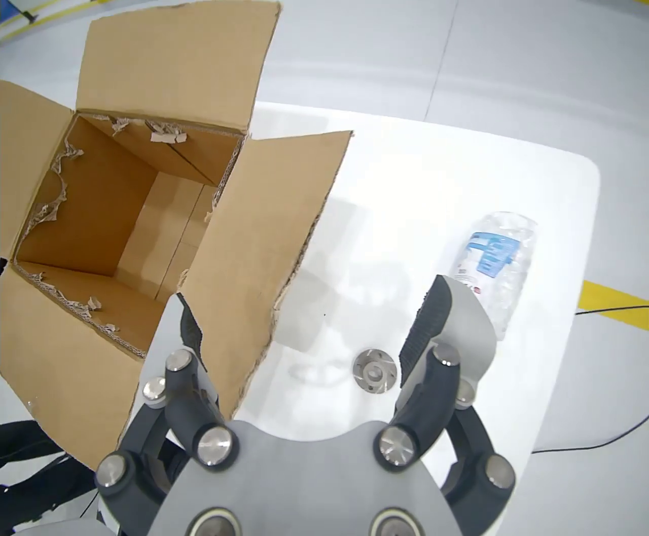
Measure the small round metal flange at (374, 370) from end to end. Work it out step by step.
True span ≈ 5.5 cm
Endpoints: (358, 385), (390, 357)
Span in pixels = √((390 - 358)² + (385 - 357)²) = 43 px
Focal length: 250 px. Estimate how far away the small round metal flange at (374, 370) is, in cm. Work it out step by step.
Distance from the camera = focal length × true span / span in pixels = 250 × 5.5 / 43 = 32.0 cm
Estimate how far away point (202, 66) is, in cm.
23.9
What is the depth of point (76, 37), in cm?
167.6
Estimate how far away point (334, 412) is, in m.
0.326
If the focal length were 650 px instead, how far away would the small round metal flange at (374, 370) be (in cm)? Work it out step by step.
Distance from the camera = focal length × true span / span in pixels = 650 × 5.5 / 43 = 83.1 cm
